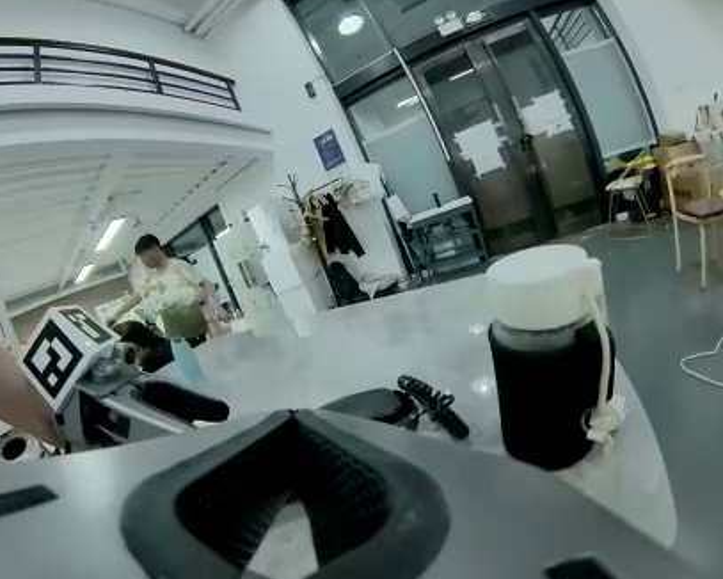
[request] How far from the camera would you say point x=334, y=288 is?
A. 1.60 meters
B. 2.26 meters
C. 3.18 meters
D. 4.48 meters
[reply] C
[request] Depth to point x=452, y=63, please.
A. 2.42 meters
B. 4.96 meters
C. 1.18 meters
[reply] A
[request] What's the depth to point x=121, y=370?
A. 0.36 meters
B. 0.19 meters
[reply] B
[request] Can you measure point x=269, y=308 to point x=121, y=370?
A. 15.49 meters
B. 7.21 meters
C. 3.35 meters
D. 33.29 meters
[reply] C
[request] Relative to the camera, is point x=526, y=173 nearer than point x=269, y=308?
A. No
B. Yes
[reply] B
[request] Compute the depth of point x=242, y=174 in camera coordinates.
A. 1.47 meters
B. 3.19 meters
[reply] B
